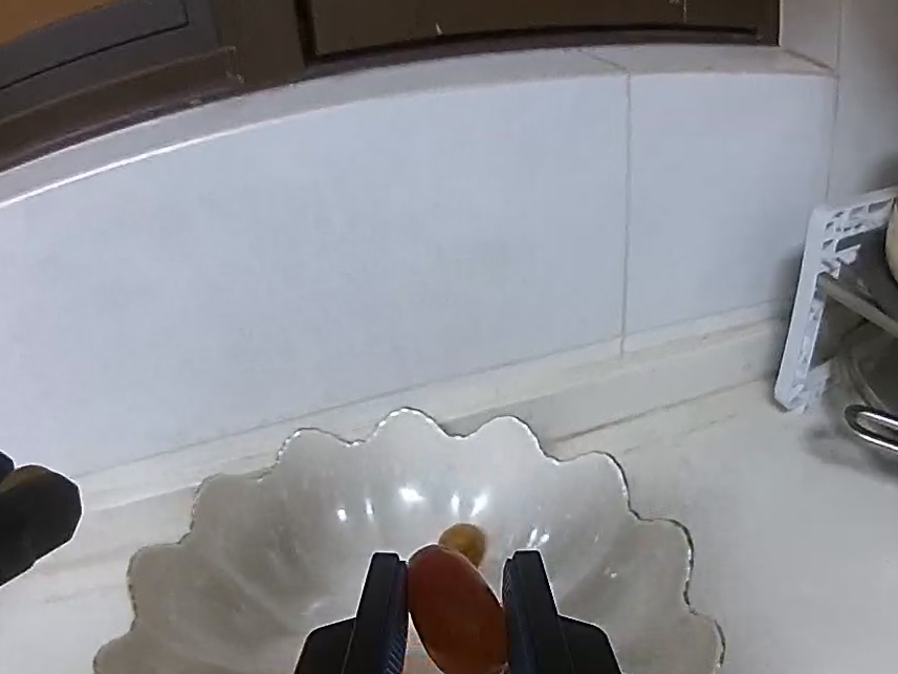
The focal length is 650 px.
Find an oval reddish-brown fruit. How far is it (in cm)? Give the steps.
Location: (453, 605)
Edge pixels: (418, 632), (494, 594)
Size in pixels = √((494 − 418)² + (632 − 594)²) = 85 px
Real size ≈ 1.6 cm
Depth = focal length × real size ÷ size in pixels = 650 × 1.6 ÷ 85 = 12.2 cm
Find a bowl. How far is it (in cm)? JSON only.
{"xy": [272, 558], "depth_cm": 35.2}
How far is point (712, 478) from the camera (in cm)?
41.2
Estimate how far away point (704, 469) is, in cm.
42.1
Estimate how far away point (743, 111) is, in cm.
36.6
